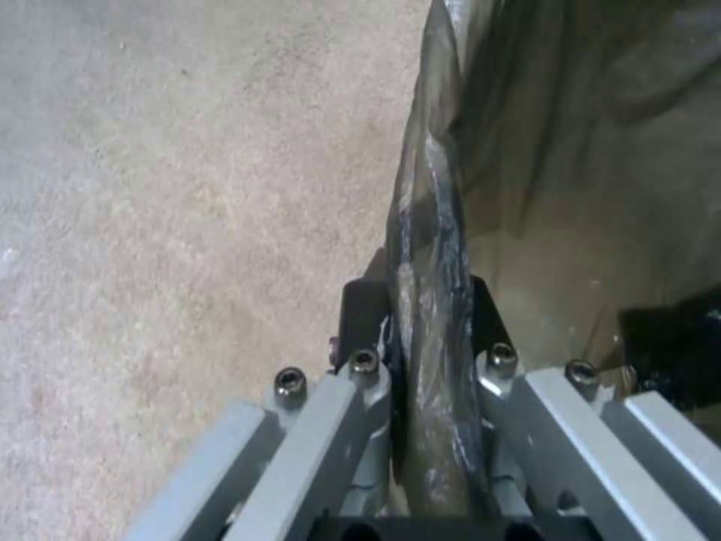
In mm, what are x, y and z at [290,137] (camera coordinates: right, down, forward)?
(-75, -106, 384)

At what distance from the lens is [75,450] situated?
28.0 cm

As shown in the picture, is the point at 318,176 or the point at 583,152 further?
the point at 318,176

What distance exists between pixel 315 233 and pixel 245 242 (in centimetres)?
6.5

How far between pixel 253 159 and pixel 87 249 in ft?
0.521

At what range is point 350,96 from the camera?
15.99 inches

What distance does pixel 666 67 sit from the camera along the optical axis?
0.165 meters

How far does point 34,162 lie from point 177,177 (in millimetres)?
133

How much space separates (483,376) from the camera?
0.101 meters

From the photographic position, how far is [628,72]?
17.0 centimetres

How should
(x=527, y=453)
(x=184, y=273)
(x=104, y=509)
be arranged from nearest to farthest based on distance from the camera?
1. (x=527, y=453)
2. (x=104, y=509)
3. (x=184, y=273)

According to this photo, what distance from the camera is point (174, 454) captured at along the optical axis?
28.4 centimetres

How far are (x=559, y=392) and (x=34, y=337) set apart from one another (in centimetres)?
38.3

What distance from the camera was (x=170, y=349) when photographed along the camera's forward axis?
30.5 centimetres

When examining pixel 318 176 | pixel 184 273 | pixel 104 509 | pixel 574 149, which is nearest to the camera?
pixel 574 149

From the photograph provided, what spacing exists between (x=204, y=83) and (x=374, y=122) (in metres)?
0.185

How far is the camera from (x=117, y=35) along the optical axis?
40.6 centimetres

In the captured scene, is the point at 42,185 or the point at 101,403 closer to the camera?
the point at 101,403

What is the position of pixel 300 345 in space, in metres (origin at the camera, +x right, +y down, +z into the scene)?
(-0.053, 0.045, 0.316)

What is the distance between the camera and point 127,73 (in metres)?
0.392

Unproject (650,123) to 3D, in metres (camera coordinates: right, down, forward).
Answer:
(0.140, -0.055, 0.180)

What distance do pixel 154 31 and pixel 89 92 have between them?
8.5cm
